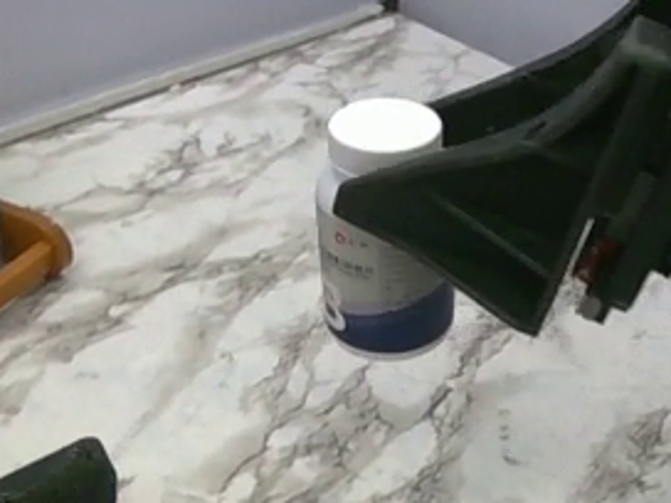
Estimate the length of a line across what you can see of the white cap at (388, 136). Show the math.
True span ≈ 3.6 cm
Edges: (329, 136), (440, 136)
Apparent span = 440 - 329 = 111 px
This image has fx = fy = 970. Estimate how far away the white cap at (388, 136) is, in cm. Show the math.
Depth = focal length * true span / apparent span = 970 * 3.6 / 111 = 31.5 cm
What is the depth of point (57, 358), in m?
0.551
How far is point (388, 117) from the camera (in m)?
0.326
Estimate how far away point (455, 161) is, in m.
0.292
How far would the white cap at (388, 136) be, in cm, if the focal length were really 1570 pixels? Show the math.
Depth = focal length * true span / apparent span = 1570 * 3.6 / 111 = 50.9 cm
